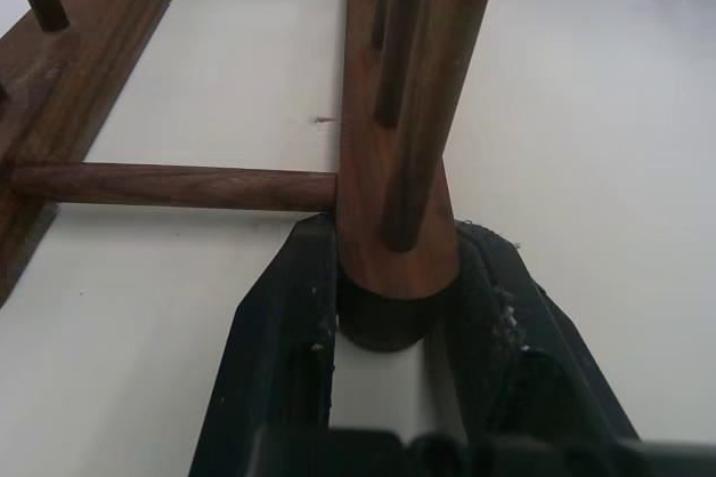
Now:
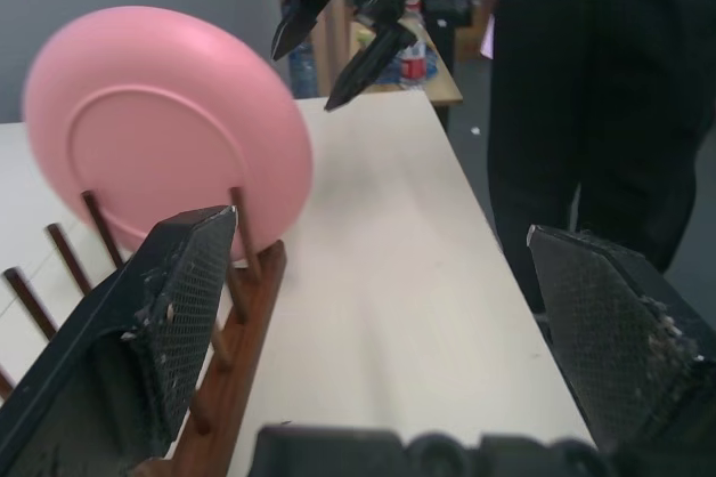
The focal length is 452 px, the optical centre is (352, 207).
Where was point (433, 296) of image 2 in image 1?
[583, 40]
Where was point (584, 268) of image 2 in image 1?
on the gripper
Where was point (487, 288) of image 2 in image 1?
[684, 48]
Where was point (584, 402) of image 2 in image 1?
on the gripper
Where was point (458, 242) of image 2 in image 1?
out of view
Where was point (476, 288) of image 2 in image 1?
[662, 44]
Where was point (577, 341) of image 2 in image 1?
on the gripper
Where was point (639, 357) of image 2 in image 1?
on the gripper
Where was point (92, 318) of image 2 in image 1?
on the gripper
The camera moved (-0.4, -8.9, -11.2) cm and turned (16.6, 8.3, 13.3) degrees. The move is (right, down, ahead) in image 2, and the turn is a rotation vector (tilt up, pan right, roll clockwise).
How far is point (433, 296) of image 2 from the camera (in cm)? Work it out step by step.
Same point in image 1: (583, 40)
Lens distortion: small
Without the rotation = (583, 40) rotated by (-16.6, -8.3, -13.3) degrees = (469, 147)
Disparity in y = 147 - 296 = -149 px
Pixels from centre = 147 - 207 = -60 px
Depth = (focal length · move down - pixels from centre · move ahead) / disparity = (452 · (-8.9) - (-60) · (-11.2)) / (-149) = (-4022.8 - 672) / (-149) = -4694.8 / (-149) = 31.5 cm
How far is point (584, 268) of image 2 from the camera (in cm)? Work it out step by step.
Same point in image 1: it moves with the camera, so can't triangulate
Depth ≈ 8.1 cm
